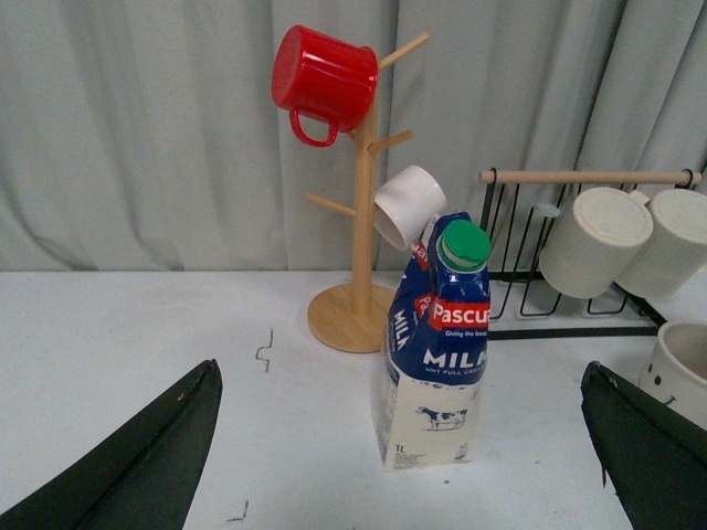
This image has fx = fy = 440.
**Question:** Is pixel x=24, y=34 less than 20 cm away from where the picture was taken?
**Answer:** No.

**Question:** So how far away from us is the milk in this picture in cm? Number only.
**Answer:** 28.4

**Question:** How much distance lies between pixel x=248, y=210 and pixel x=76, y=395, point to point in cm? Number only.
**Answer:** 27.0

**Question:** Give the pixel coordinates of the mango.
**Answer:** Not found.

